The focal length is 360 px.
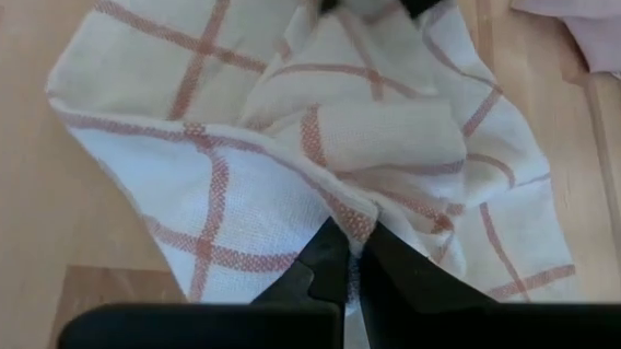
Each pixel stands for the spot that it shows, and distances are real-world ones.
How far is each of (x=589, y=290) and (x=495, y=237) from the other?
0.10 meters

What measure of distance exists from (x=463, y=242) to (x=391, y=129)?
8.6 cm

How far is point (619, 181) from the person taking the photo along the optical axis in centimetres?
27.8

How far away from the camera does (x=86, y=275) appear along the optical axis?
140mm

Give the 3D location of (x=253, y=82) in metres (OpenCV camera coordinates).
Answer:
(-0.029, -0.046, 0.178)

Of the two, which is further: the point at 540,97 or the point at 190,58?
the point at 540,97

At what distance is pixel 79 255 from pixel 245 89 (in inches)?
4.00

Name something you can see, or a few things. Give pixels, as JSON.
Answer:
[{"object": "checked cloth", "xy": [295, 121]}]

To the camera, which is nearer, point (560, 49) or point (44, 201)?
point (44, 201)

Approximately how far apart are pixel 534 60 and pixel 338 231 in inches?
10.51

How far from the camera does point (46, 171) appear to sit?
0.14 meters

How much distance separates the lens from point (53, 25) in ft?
0.51

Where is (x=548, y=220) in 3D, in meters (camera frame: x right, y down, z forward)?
(0.149, 0.029, 0.217)

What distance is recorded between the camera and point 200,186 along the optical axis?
0.14 meters

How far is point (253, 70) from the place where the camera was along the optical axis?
0.590 ft

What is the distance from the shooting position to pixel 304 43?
0.18 m

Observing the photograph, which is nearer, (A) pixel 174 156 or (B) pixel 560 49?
(A) pixel 174 156

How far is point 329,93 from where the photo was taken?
0.17 m
